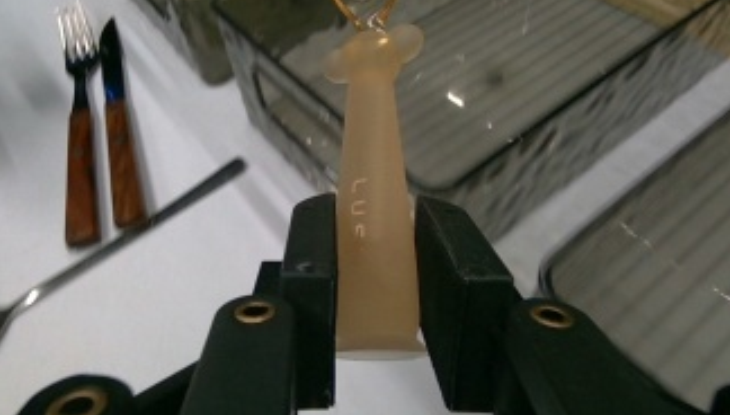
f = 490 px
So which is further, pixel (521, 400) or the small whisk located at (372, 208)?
small whisk located at (372, 208)

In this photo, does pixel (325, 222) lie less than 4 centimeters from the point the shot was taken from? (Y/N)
N.

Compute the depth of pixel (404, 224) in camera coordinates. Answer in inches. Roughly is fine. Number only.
4

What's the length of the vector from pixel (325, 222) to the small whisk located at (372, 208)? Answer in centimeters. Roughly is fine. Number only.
1

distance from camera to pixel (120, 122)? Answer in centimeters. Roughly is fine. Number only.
27

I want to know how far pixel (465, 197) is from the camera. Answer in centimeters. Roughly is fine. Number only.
17

